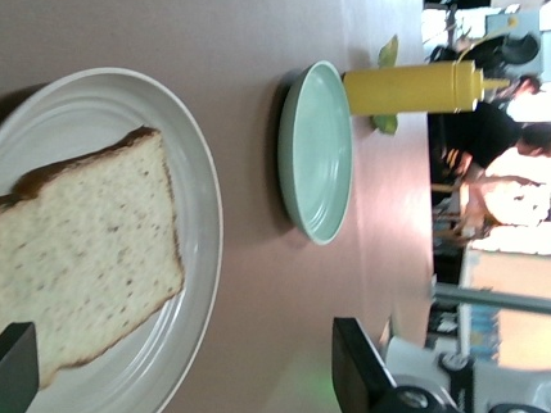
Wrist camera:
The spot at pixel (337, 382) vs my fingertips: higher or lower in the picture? Lower
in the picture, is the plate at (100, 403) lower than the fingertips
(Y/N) Y
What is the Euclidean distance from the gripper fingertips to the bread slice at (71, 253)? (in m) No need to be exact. Approximately 0.10 m
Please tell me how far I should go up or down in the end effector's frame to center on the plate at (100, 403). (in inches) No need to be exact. 3 in down
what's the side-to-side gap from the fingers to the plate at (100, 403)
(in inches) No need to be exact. 2 in left
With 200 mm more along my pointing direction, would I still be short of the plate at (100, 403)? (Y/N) N
